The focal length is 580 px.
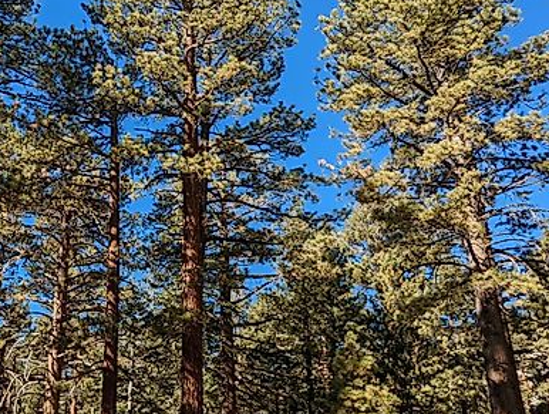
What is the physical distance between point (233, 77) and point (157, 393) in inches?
831

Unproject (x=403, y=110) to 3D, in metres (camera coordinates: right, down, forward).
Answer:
(3.13, -2.43, 16.29)

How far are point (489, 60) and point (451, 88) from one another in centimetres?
193

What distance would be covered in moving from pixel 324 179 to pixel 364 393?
759 centimetres

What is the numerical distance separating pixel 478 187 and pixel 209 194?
6.58 metres

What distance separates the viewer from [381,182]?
1602 cm

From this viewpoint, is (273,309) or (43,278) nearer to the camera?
(43,278)

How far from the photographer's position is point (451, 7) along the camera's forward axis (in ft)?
53.1

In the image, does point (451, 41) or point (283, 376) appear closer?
point (451, 41)

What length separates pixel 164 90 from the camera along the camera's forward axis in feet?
48.5

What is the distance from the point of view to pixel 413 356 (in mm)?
27044

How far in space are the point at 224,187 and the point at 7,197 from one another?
19.4 feet

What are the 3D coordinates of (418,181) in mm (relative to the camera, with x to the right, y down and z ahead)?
(3606, -600, 16490)

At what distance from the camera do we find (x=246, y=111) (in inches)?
592

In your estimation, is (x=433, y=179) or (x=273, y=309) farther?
(x=273, y=309)

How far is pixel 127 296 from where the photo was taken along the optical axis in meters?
15.7

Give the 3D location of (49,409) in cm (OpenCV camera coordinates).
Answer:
(-574, 518, 1355)

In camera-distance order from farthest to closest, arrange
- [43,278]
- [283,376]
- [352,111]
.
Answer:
[283,376] → [352,111] → [43,278]

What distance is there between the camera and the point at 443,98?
1563 centimetres

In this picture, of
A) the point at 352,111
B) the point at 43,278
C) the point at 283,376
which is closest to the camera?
the point at 43,278

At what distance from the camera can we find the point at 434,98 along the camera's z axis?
1587 centimetres

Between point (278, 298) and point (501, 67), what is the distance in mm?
11357

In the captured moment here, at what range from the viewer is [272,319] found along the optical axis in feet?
73.7
